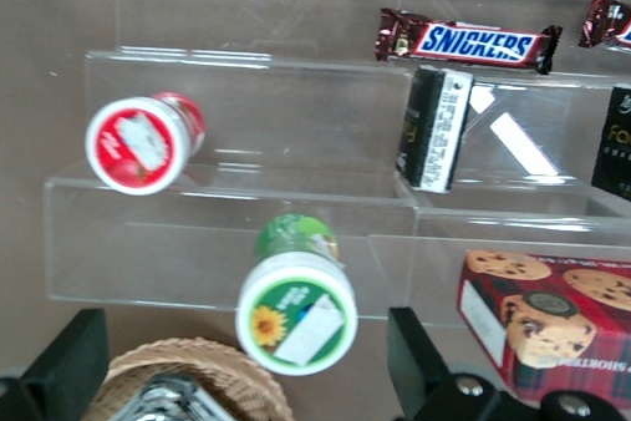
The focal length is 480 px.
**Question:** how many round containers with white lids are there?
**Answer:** two

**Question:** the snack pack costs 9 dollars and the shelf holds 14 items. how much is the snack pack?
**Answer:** 9 dollars

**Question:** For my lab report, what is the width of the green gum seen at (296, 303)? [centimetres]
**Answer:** It measures about 5.2 centimeters.

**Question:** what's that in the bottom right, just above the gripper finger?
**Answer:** it's a red plaid box with pictures of chocolate chip cookies on it.

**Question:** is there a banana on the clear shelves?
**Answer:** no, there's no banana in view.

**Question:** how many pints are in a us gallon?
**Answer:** there are 8 pints in a us gallon.

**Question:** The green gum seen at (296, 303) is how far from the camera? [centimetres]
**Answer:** Its depth is about 21.6 centimeters.

